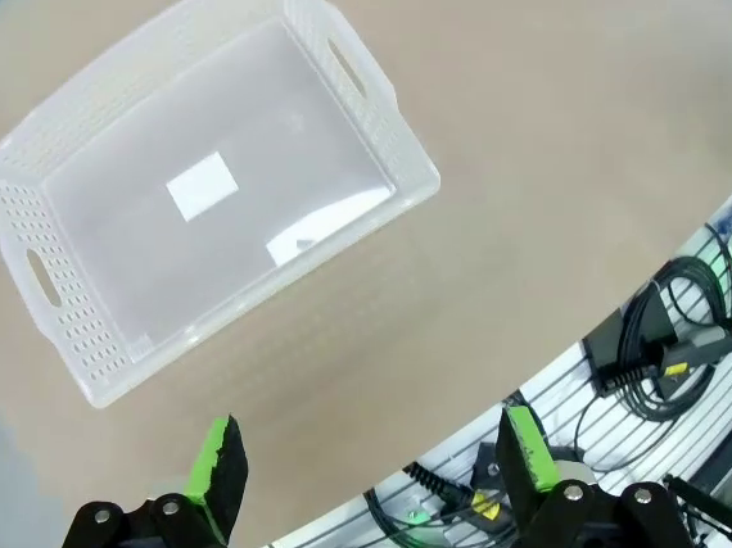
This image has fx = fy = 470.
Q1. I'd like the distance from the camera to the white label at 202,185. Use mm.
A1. 351 mm

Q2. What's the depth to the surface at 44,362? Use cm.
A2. 34.4 cm

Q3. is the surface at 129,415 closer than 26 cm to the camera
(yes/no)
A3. No

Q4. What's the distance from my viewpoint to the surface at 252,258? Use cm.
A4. 35.8 cm

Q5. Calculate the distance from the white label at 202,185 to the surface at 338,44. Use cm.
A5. 15.4 cm

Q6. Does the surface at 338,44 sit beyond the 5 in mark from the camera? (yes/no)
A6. Yes

